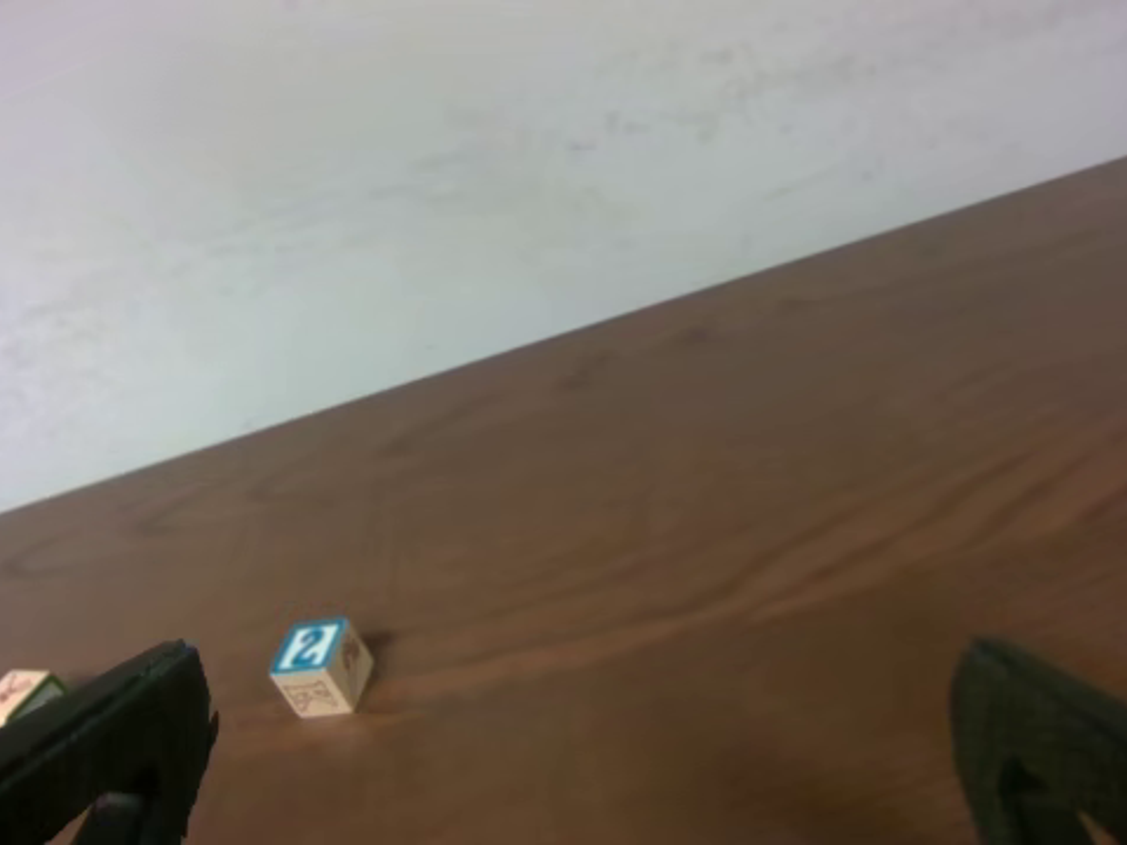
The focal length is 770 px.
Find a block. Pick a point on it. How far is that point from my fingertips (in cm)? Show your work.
Where the fingertips would meet: pixel (566, 699), depth ≈ 9.5 cm
Block: pixel (322, 665), depth ≈ 32.7 cm
Forward = object depth - fingertip depth = 32.7 - 9.5 = 23.2 cm
Right of the fingertips ≈ -10.5 cm
Down from the fingertips ≈ 7.1 cm
Straight-line distance = √(forward² + right² + down²) = √(23.2² + (-10.5)² + 7.1²) = 26.4 cm
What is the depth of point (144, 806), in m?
0.085
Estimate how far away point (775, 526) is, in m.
0.360
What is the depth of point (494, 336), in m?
0.647
